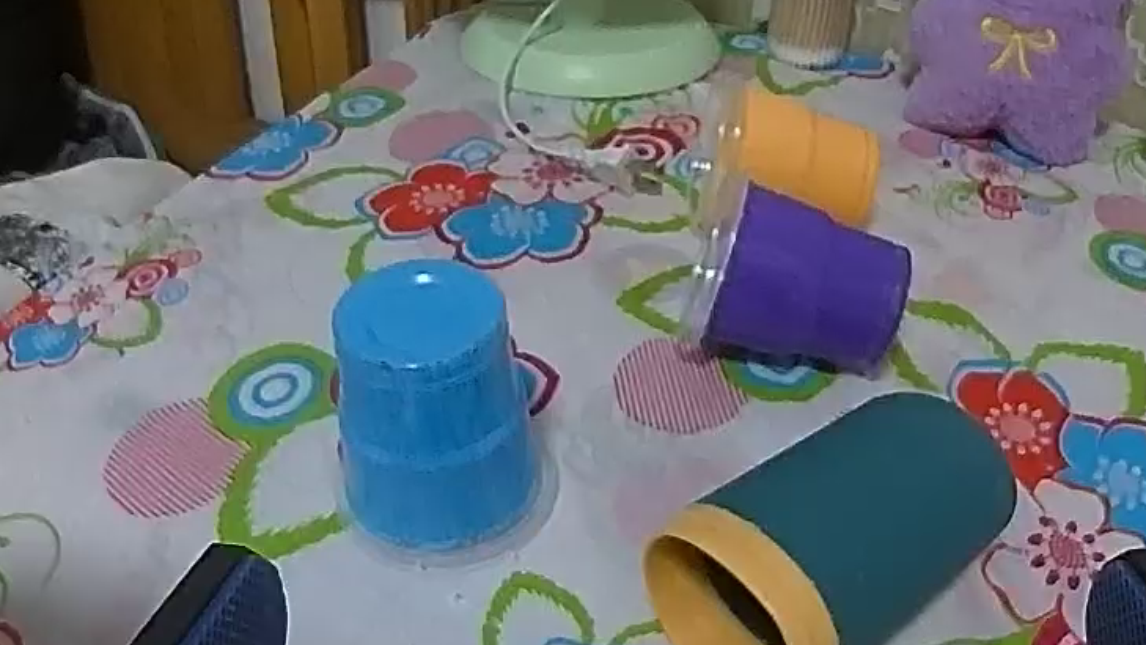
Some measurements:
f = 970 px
If the orange cup at 766,136 were picked up and set down right beside the blue cup at 425,364, would it have moved mostly toward the camera or away from the camera?
Answer: toward the camera
In a horizontally flipped copy of this photo, which side would the blue cup at 425,364 be on compared with the orange cup at 766,136, right or left?
Answer: right
To make space for a caption beside the blue cup at 425,364, away from the purple cup at 783,285, should the image be padded on the right or left edge?
Answer: left
A list sorted from nearest to farthest from the camera puts the orange cup at 766,136 before the blue cup at 425,364. Is that order correct or wrong?
Answer: wrong
If the camera wanted to lean toward the purple cup at 783,285, which way would it lean, left or right?
Answer: right
